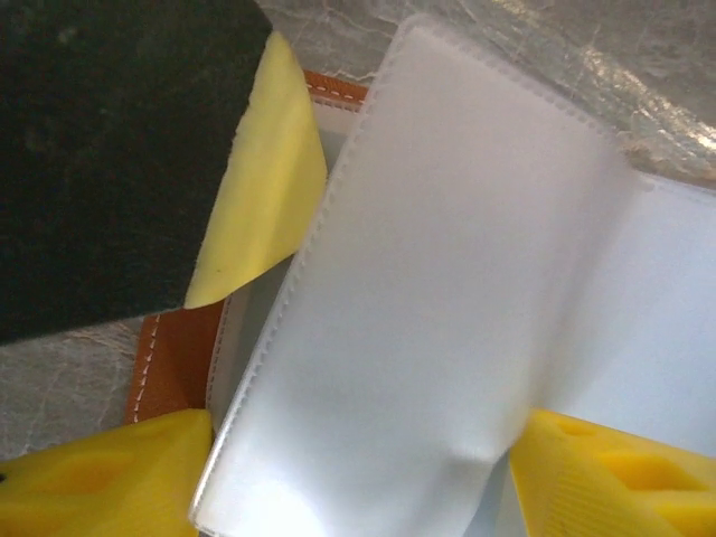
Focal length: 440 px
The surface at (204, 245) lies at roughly 5.2 cm from the camera.
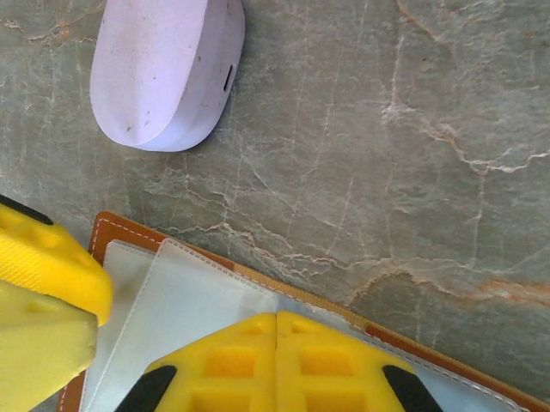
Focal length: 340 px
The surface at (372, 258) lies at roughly 9.2 cm from the camera.
